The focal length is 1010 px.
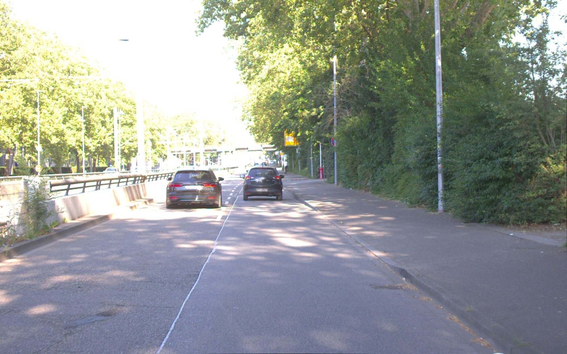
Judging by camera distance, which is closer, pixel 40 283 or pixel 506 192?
pixel 40 283

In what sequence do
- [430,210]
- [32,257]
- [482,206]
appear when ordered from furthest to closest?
[430,210]
[482,206]
[32,257]

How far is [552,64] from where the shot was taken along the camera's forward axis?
18.8m

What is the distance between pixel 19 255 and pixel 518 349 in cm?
1055

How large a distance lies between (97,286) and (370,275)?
403 centimetres

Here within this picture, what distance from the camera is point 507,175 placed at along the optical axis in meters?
20.1

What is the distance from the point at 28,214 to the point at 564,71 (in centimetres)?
1073

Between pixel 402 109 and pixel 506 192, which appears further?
pixel 402 109

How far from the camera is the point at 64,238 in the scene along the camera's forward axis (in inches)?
811

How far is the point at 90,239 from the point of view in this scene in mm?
20642

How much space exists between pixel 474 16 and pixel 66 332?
91.6 feet

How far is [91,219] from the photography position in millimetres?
25201

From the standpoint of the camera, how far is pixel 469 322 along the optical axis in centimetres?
985

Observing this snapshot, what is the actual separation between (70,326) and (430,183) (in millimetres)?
20270

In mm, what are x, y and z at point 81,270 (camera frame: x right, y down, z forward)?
(-2924, 1414, 14807)

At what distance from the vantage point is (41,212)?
66.3 ft

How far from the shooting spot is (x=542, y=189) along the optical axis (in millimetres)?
19631

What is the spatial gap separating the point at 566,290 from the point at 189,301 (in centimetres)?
424

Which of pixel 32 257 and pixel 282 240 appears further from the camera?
pixel 282 240

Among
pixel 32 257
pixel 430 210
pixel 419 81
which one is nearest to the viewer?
pixel 32 257

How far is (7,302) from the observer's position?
11.3 m

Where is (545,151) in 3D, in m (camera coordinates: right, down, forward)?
(5.14, -0.43, 19.71)

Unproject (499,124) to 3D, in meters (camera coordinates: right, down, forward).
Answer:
(4.47, -1.01, 20.74)
